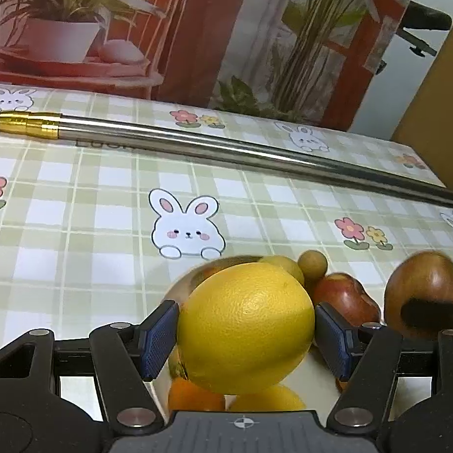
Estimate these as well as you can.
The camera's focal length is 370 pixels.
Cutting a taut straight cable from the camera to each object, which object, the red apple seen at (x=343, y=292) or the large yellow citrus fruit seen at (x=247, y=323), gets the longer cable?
The red apple.
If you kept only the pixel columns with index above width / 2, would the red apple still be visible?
Yes.
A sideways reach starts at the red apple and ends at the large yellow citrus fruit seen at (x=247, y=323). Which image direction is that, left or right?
Left.
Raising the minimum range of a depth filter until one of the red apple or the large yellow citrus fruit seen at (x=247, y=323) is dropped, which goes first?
The large yellow citrus fruit.
